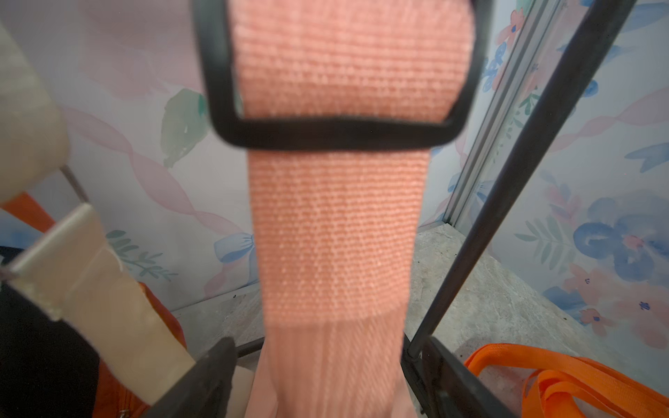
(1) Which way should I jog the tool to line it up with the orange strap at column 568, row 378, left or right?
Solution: right
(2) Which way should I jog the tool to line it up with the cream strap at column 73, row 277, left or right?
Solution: left
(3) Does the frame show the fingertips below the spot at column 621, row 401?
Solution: no
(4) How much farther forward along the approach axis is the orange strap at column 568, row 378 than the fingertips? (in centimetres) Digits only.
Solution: 10.7
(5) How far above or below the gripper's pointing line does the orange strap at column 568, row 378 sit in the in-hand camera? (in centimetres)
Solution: down: 21.0
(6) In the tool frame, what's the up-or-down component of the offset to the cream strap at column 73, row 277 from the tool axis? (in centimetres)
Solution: up: 3.0
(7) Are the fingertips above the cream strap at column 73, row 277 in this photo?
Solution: no
